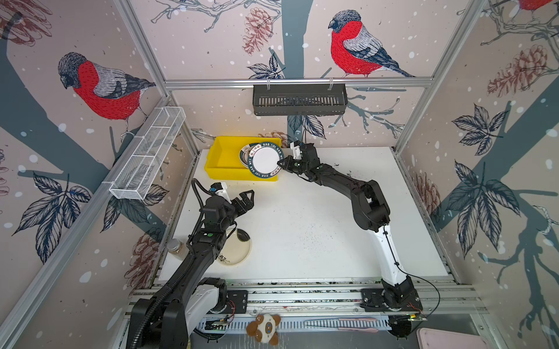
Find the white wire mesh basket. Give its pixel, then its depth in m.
(134, 180), 0.717 m
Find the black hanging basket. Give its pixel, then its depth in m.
(268, 99), 0.972 m
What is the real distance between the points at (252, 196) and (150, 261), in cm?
51.7
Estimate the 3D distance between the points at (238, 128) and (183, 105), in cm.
29.7
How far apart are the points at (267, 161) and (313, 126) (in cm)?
35.5
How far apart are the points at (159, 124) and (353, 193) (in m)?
0.836
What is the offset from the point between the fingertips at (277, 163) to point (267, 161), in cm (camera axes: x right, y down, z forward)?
-4.9, -0.6, 2.3
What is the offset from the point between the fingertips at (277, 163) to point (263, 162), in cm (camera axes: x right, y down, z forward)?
-7.2, -0.5, 2.4
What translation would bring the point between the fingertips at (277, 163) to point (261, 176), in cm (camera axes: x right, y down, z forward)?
-7.8, 6.6, -0.8
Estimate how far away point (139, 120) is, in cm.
86.3
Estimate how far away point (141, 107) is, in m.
0.844
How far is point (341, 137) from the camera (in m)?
1.250
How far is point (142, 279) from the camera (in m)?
0.821
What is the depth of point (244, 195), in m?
0.752
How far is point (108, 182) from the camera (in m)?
0.644
